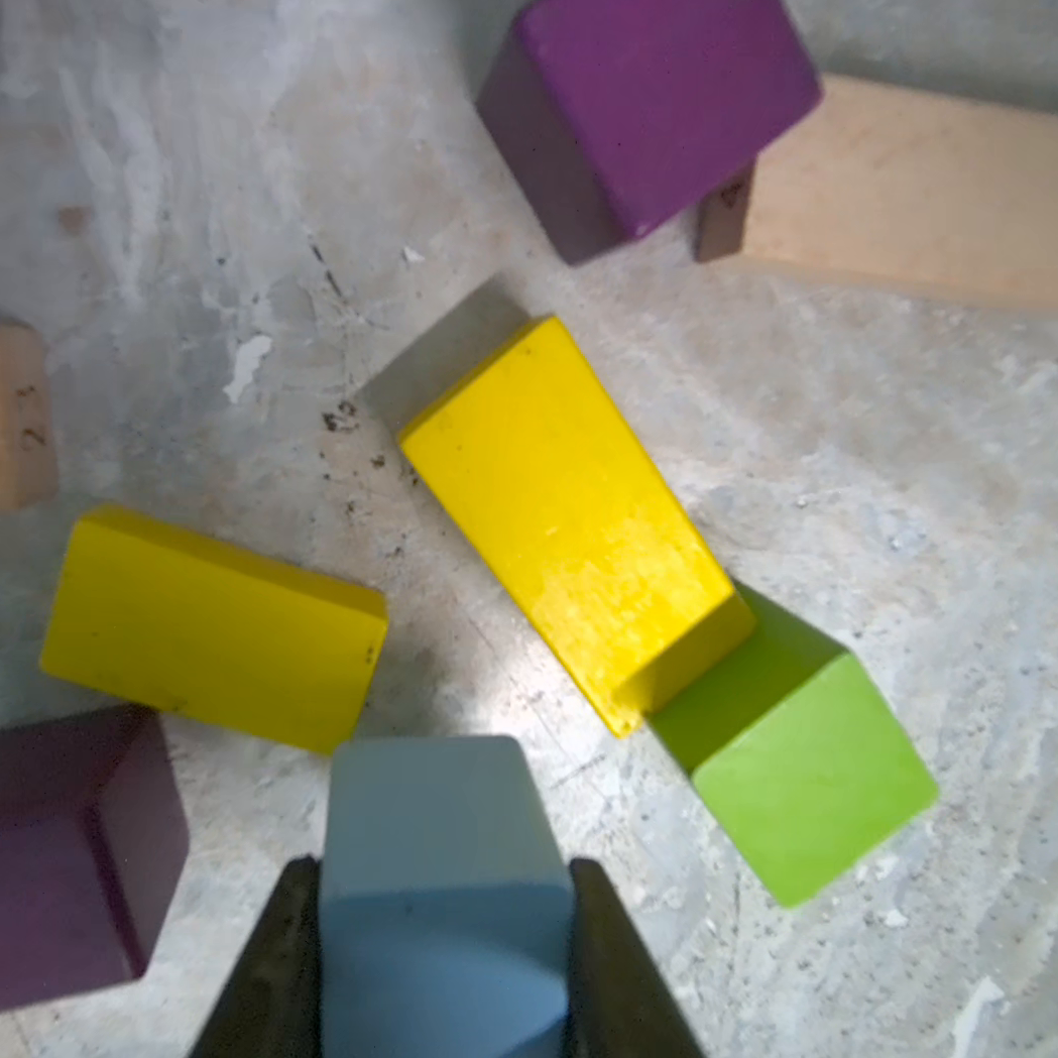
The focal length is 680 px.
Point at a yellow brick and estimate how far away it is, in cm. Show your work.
Position in the image: (211, 629)
Opposite edges: (59, 583), (370, 683)
Apparent size = √((370 − 59)² + (683 − 583)²) = 327 px
Actual size ≈ 5.0 cm
Depth = focal length × actual size / apparent size = 680 × 5.0 / 327 = 10.4 cm
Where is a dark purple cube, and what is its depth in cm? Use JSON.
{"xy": [42, 855], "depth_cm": 9.4}
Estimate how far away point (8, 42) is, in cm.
10.0
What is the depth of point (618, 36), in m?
0.080
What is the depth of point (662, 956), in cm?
14.3
